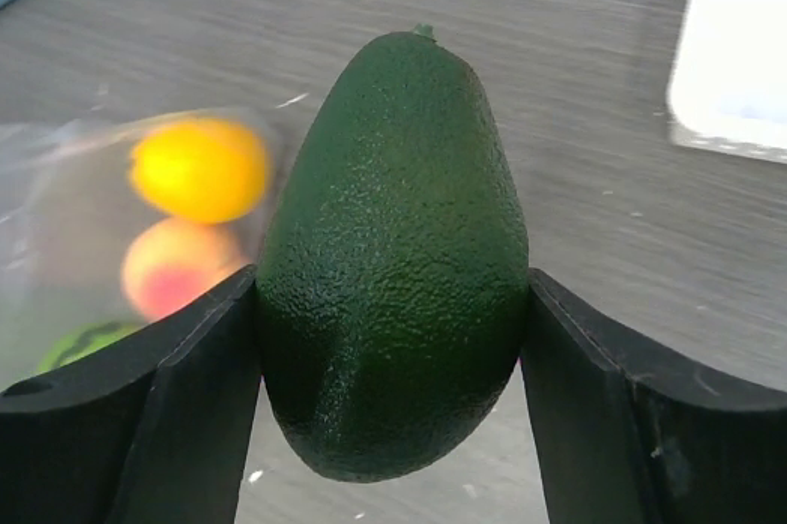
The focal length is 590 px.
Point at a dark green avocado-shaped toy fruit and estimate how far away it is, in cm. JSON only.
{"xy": [394, 218], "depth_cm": 11.2}
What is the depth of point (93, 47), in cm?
51.8
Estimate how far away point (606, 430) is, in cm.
8.4
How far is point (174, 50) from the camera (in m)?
0.49
